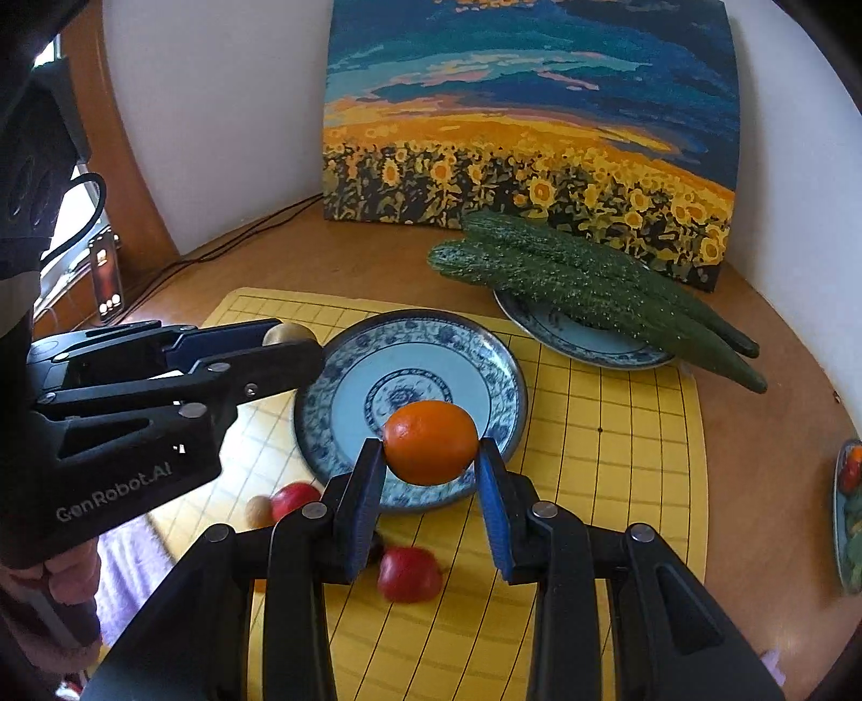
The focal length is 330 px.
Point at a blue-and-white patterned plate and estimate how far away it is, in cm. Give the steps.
Location: (390, 361)
Endpoints: (294, 406), (521, 375)
Span in pixels = √((521 - 294)² + (406 - 375)²) = 229 px
Physical span ≈ 15.0 cm
Distance from the camera = focal length · physical span / span in pixels = 330 · 15.0 / 229 = 21.6 cm
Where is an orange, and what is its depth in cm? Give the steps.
Location: (429, 439)
Endpoints: (384, 447), (478, 438)
Span in pixels = √((478 - 384)² + (447 - 438)²) = 94 px
Physical span ≈ 3.3 cm
Distance from the camera = focal length · physical span / span in pixels = 330 · 3.3 / 94 = 11.6 cm
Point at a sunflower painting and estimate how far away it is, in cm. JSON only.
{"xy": [588, 117], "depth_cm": 23.8}
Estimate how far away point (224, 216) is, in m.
0.427
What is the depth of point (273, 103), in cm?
33.2
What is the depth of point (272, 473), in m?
0.192
